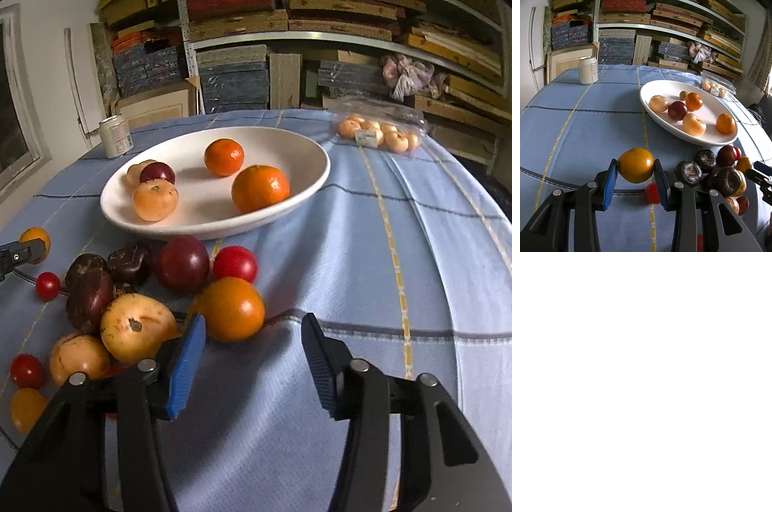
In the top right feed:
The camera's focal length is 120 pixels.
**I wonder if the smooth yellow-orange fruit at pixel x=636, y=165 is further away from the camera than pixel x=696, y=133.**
no

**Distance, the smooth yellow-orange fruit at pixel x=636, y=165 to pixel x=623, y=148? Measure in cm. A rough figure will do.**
9cm

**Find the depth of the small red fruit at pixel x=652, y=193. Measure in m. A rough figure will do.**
0.12m

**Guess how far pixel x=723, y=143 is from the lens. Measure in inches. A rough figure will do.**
7in

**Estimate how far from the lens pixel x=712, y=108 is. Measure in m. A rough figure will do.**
0.32m

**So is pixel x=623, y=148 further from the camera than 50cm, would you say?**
no

